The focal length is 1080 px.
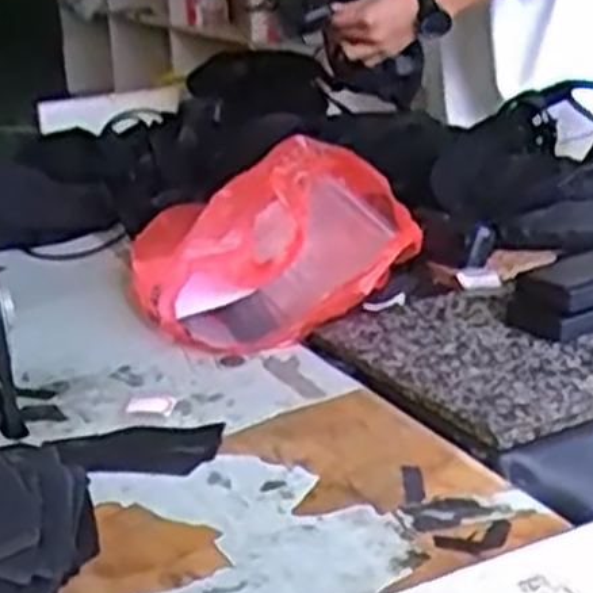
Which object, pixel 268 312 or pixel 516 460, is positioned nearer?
pixel 516 460

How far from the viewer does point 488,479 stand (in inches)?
30.98

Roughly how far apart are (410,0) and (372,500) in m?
0.83

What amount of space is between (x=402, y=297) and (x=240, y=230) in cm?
18.3

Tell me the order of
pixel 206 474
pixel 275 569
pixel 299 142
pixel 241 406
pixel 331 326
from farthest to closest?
pixel 299 142 → pixel 331 326 → pixel 241 406 → pixel 206 474 → pixel 275 569

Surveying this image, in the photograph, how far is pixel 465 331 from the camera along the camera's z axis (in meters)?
1.02

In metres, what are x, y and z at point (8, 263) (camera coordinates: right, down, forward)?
(-0.345, -0.039, 1.304)

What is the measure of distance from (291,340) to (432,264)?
8.55 inches

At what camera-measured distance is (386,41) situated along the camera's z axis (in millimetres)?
1462

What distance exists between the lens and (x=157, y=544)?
72.8 cm

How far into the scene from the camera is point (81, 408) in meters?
0.93

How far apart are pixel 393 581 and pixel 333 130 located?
2.901 feet

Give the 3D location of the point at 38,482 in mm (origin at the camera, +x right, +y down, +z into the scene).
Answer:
(-158, 114, 655)

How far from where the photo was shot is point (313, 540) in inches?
28.66

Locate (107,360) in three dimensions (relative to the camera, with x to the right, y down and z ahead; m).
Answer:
(-0.179, 0.061, 1.024)

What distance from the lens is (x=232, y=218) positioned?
1161mm

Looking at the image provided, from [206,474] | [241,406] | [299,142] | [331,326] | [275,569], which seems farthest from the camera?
[299,142]

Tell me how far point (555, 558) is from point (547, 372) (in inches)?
11.55

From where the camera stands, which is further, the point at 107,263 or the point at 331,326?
the point at 107,263

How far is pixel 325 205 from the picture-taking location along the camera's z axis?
1.16 meters

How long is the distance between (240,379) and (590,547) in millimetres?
393

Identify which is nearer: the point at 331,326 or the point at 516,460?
the point at 516,460

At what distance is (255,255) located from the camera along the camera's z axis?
3.611 feet
